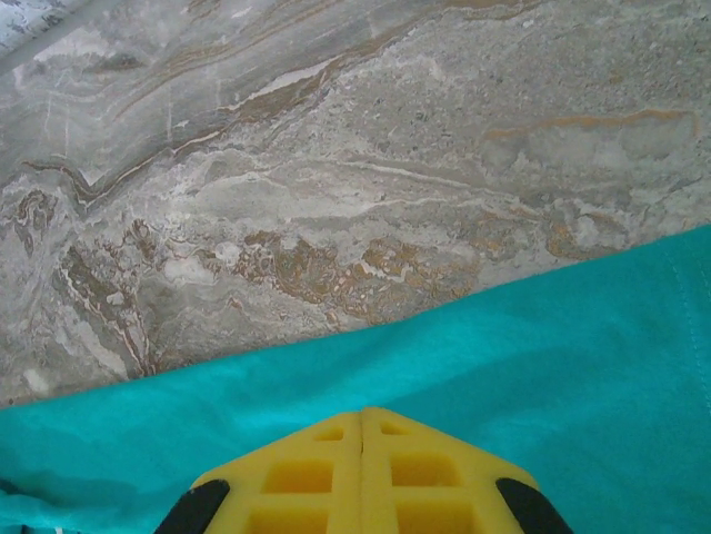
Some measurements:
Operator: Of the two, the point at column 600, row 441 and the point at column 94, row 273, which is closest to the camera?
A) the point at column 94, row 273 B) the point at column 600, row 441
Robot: B
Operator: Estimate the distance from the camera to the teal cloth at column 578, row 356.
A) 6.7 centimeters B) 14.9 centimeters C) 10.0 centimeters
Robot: B
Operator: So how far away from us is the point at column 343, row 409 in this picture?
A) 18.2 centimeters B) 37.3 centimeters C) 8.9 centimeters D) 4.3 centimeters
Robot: A
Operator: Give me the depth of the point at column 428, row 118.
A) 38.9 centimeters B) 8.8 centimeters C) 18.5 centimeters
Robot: C
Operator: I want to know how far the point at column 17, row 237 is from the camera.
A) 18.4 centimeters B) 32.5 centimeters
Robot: B
